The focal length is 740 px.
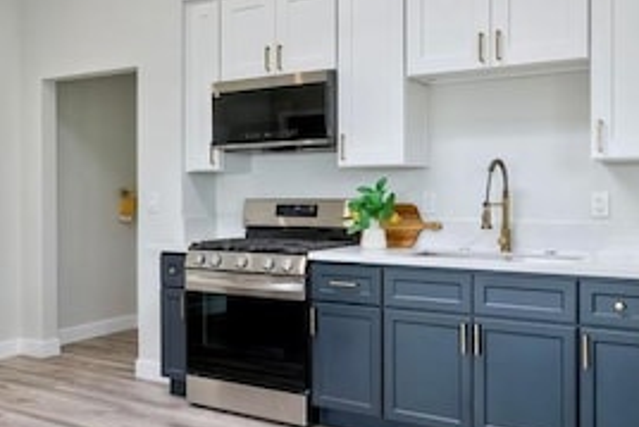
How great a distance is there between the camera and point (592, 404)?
3.14 meters

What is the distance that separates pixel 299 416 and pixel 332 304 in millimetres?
602

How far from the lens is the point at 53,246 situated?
5273 millimetres

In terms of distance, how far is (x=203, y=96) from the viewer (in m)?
4.45

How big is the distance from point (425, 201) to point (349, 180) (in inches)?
18.7

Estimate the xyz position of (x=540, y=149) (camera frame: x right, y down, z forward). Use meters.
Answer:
(1.07, -0.32, 3.84)

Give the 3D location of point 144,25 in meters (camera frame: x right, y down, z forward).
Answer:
(-1.14, -1.21, 4.64)

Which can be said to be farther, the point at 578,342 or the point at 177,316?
the point at 177,316

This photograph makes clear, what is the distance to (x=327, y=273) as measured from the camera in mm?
3718

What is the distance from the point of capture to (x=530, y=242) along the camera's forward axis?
12.7 feet

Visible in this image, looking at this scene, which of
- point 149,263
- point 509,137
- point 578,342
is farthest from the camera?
point 149,263

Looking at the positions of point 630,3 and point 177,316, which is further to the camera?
point 177,316

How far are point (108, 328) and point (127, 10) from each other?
2755 mm

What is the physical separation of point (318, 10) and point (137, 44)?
1316mm

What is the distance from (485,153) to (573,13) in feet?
2.70

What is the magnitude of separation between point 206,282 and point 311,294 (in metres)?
0.66

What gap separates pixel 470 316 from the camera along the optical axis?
3.37m

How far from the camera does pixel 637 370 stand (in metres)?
3.07

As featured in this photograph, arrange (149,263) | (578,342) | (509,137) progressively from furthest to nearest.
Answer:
(149,263)
(509,137)
(578,342)

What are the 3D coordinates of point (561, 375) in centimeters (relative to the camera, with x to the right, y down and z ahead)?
(97, 66, 320)

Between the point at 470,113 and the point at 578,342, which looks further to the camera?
the point at 470,113

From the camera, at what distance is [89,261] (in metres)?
5.88

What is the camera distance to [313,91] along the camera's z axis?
158 inches
